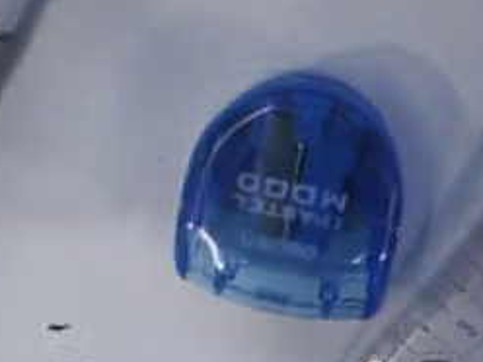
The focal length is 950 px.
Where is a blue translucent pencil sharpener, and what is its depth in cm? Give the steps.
Position in the image: (293, 191)
Endpoints: (187, 171), (401, 214)
Size in the image = sqrt((401 - 187)^2 + (214 - 171)^2) = 218 px
Real size: about 3.5 cm
Distance = focal length * real size / size in the image = 950 * 3.5 / 218 = 15.3 cm
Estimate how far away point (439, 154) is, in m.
0.166
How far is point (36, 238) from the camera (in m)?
0.180
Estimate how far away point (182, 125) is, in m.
0.172
